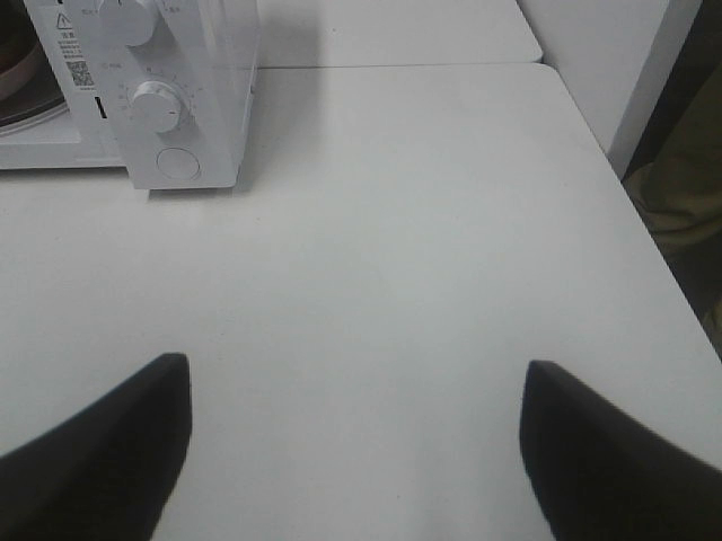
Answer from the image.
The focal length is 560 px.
In terms of distance from the camera, by what margin does point 465,35 exceed the round button at 176,163, in millimeters? Answer: Something like 243 mm.
How far from the camera would you say point 65,398 is, in millimeters? Answer: 391 mm.
Say which is more distant from the camera: point 335,443 or point 128,250. Answer: Looks like point 128,250.
Which has more distance from the camera: point 512,460 or point 556,425? Answer: I think point 512,460.
Report the point-to-point distance between the round button at 176,163 and point 556,425. I need it in millimeters. Answer: That's roughly 451 mm.
How far off is point 157,179 from whoever took this picture, in millimeters? Answer: 507 mm.
Between point 128,250 and point 65,398, what's the distance, in millimeters? Answer: My estimate is 138 mm.
